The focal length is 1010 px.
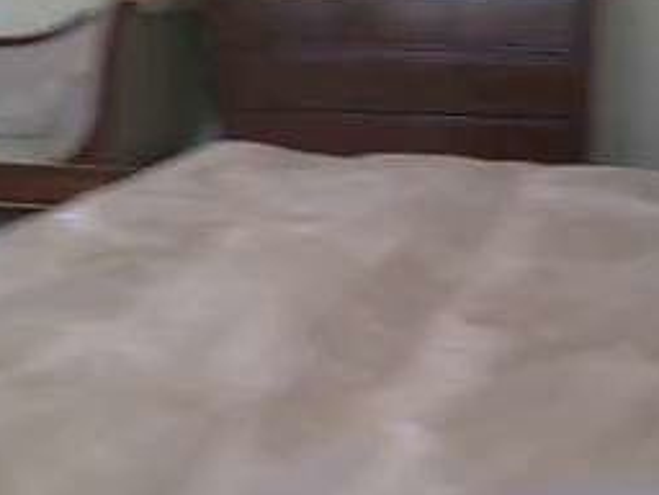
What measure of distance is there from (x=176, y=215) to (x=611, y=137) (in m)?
2.40

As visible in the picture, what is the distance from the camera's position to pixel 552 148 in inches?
115.38

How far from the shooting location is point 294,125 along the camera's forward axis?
3.13 m

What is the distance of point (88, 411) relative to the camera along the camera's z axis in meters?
0.68

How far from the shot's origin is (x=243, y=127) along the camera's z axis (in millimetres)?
3178

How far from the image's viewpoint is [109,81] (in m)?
2.99

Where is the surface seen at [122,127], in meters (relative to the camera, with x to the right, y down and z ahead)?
(-0.600, -0.350, 3.087)

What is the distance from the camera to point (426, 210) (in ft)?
3.97

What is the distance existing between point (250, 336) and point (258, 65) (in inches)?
94.09

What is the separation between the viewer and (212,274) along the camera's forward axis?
995mm

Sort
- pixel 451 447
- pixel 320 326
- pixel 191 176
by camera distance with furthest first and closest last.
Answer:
pixel 191 176 → pixel 320 326 → pixel 451 447

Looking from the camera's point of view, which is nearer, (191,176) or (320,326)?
(320,326)

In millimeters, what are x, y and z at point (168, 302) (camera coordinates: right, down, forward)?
(-139, 50, 913)

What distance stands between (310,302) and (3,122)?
2.52 m

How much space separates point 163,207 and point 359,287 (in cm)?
40.8

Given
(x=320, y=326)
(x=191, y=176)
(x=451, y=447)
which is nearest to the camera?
(x=451, y=447)

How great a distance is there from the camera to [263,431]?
0.65 meters

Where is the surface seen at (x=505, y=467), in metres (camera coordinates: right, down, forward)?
(0.105, 0.130, 0.584)

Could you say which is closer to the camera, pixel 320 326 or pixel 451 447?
pixel 451 447

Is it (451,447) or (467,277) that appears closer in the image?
(451,447)

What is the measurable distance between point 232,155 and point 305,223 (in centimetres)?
39.5

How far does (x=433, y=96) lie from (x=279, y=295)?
85.64 inches

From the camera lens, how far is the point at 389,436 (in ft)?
2.06
